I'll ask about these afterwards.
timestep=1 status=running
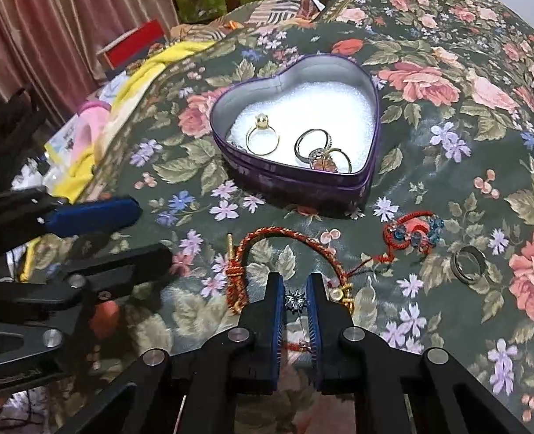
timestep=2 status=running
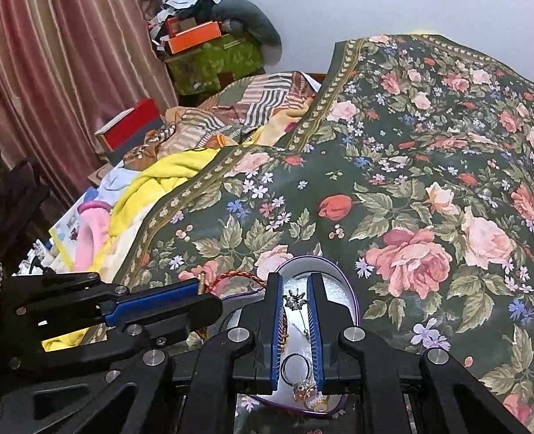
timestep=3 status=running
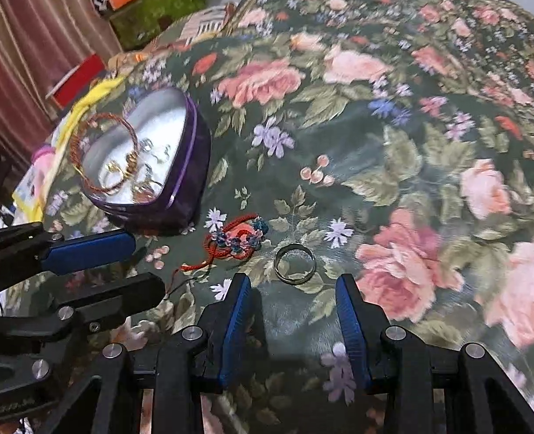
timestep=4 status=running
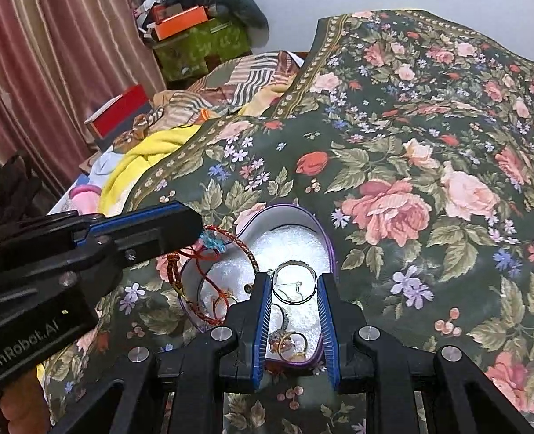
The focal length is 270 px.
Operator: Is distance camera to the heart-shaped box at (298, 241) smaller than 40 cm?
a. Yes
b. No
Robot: a.
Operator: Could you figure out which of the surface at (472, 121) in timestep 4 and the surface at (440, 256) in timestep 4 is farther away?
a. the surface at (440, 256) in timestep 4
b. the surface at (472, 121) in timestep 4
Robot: b.
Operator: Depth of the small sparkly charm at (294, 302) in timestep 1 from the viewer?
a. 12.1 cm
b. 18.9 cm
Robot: a.
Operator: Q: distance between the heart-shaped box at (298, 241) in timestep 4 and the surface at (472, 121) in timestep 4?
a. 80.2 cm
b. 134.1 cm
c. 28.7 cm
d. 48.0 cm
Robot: c.
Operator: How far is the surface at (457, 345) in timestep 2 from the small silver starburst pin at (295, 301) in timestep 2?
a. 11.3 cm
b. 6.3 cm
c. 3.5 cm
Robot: a.
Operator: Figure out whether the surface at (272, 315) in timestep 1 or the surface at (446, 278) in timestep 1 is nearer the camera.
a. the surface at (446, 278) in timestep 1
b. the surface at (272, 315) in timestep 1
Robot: b.
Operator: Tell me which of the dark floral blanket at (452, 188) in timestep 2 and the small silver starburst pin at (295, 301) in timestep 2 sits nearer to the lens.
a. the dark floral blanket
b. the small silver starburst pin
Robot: b.
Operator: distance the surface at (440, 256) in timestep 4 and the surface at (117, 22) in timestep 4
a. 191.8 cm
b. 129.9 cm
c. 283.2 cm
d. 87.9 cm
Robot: a.
